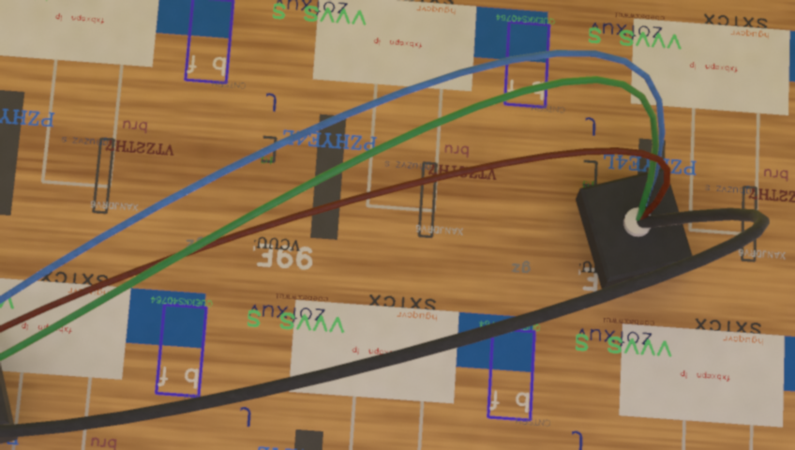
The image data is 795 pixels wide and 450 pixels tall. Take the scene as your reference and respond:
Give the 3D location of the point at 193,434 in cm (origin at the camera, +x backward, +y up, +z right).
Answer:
(-138.6, -12.0, -11.7)

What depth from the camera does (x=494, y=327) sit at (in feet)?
3.919

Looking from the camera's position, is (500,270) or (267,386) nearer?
(267,386)

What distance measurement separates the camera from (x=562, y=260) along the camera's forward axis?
142.6 centimetres

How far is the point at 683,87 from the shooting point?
57.50 inches

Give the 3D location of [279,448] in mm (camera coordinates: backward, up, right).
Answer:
(-1386, -128, -68)

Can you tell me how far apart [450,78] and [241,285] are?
260mm

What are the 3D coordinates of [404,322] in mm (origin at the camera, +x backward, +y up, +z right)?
(-1411, -57, 4)

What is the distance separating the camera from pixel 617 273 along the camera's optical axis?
1.398 metres

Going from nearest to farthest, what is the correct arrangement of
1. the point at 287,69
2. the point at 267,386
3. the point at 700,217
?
the point at 267,386
the point at 700,217
the point at 287,69

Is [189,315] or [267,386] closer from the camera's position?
[267,386]

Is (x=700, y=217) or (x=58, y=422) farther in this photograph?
(x=700, y=217)

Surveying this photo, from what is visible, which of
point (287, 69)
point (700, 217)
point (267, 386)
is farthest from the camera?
point (287, 69)

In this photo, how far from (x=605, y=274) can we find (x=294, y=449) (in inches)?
8.11

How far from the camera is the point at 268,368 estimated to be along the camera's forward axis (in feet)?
4.590

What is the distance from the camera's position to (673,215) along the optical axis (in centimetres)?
137.4

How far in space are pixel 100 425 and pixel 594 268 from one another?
1.108 feet

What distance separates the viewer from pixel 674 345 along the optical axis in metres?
1.415

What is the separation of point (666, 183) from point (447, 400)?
0.592 feet

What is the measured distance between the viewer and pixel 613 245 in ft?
4.602

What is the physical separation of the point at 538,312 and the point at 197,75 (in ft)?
1.124

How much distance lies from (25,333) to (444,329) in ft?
0.798

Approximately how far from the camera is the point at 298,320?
1408mm
